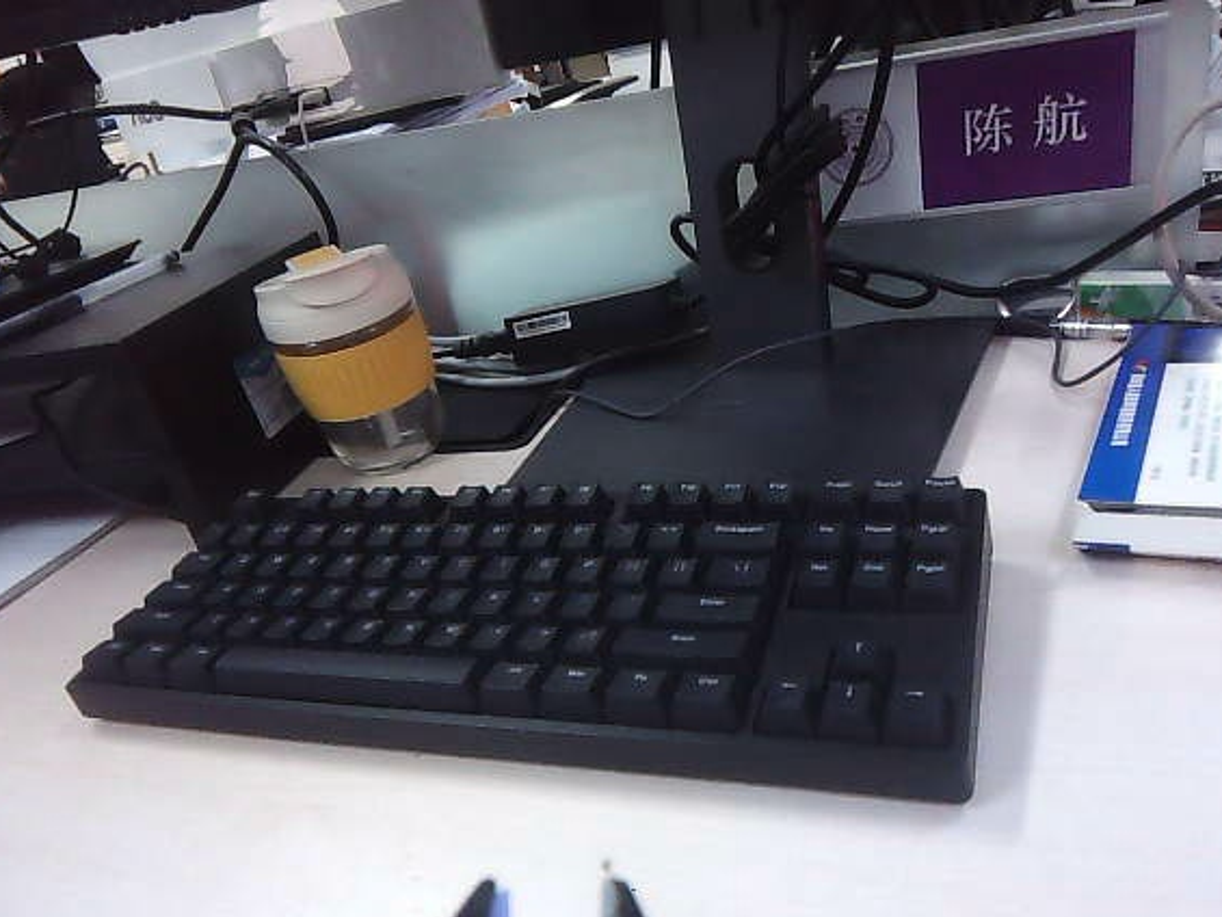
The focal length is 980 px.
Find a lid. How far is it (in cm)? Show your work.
Pixel: (331, 293)
Opposite edges: (258, 316), (401, 268)
Apparent span = √((401 - 258)² + (316 - 268)²) = 151 px
Actual span ≈ 8.2 cm
Depth = focal length × actual span / apparent span = 980 × 8.2 / 151 = 53.2 cm
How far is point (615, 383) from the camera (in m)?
0.61
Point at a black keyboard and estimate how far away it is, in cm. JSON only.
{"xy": [768, 632], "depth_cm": 33.4}
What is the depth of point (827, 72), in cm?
48.2
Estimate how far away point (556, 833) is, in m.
0.31
